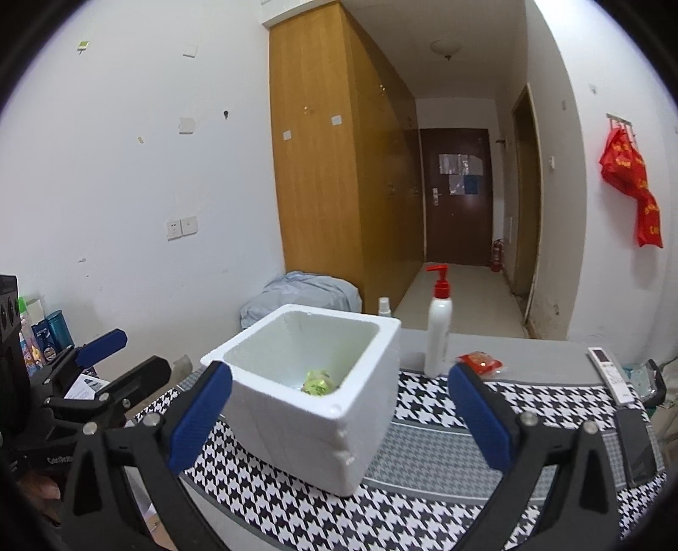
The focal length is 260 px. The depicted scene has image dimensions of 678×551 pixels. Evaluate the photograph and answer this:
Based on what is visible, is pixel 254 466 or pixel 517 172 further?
pixel 517 172

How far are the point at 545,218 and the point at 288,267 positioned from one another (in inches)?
76.79

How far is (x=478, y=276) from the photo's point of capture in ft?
10.07

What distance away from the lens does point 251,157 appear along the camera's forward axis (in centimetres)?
137.9

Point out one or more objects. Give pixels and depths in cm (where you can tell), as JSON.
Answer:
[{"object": "white remote", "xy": [610, 374]}, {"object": "red packet", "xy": [481, 362], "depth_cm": 41.1}, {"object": "small spray bottle", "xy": [384, 305], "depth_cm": 46.5}]

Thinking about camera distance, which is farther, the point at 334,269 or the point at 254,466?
the point at 334,269

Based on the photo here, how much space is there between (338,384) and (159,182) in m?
1.16

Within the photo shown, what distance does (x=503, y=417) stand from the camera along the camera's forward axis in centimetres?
6.6

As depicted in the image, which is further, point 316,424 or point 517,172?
point 517,172

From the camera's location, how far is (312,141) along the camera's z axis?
4.592ft

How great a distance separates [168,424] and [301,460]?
21.5cm

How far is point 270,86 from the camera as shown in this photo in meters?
1.35

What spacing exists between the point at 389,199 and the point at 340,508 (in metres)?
2.03

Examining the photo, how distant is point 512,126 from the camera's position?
1939 millimetres

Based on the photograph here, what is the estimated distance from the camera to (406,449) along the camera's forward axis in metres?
0.29

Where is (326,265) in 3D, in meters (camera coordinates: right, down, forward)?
(-0.086, -0.148, 1.671)

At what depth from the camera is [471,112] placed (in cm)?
272.3

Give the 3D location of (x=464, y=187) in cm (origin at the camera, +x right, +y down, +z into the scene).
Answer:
(178.2, -143.6, 320.8)
